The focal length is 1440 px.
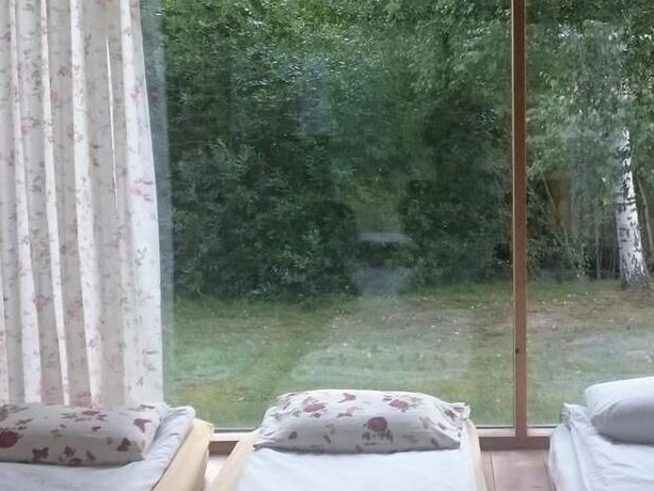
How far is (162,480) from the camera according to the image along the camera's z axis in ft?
15.5

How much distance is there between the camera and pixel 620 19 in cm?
539

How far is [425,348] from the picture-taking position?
5655mm

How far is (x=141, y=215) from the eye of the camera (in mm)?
5545

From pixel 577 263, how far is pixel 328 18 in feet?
4.37

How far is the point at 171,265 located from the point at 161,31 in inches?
34.6

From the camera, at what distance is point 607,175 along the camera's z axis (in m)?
5.48

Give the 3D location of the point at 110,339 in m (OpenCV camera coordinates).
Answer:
(-0.80, 0.36, 5.55)

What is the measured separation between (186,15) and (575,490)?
234 centimetres

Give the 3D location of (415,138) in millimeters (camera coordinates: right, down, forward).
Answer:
(342, -411, 5534)

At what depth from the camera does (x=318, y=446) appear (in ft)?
16.1

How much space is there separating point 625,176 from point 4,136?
2309 millimetres

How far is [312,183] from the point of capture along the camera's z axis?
5.58m

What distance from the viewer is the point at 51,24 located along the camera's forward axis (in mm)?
5452

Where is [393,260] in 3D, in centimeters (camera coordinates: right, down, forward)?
(26, 6, 558)

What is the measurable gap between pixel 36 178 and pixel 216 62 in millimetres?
784

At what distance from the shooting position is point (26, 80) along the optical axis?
18.0ft

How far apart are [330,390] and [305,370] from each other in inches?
11.6
